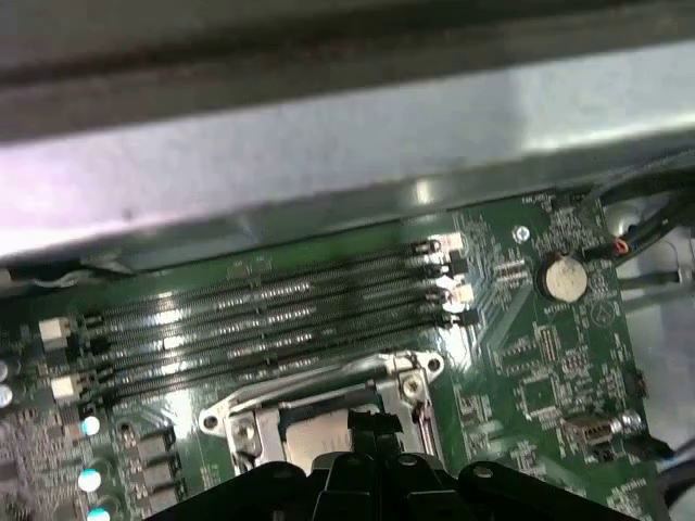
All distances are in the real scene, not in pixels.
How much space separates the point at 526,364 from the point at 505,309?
0.03m

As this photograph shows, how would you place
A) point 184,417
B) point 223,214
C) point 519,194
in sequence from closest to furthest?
point 223,214 → point 184,417 → point 519,194

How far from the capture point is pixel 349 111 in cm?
2.9

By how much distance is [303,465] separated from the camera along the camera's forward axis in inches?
6.67

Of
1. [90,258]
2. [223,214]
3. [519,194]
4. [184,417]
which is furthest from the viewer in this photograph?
[519,194]

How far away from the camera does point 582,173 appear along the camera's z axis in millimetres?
179

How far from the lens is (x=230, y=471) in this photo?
6.79 inches

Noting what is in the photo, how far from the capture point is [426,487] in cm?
9.5

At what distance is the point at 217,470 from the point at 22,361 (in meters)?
0.09

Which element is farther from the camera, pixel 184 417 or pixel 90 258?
pixel 184 417

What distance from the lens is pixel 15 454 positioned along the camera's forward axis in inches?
6.37

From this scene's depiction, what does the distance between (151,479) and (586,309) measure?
19.9cm

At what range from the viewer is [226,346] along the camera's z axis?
6.80 inches

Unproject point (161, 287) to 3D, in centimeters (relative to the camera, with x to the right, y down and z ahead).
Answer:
(-7.3, 0.8, 17.0)

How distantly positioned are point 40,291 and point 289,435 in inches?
4.26

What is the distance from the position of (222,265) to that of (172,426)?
2.63 inches

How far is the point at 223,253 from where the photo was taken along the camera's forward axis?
0.570 ft

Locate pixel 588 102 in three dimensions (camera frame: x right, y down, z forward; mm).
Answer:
(18, -13, 32)

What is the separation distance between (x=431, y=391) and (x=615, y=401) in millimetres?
90

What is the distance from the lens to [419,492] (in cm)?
9.2

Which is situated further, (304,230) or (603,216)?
(603,216)

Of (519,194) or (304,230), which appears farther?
(519,194)

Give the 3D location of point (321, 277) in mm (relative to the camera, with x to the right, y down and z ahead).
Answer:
(-10, 4, 178)
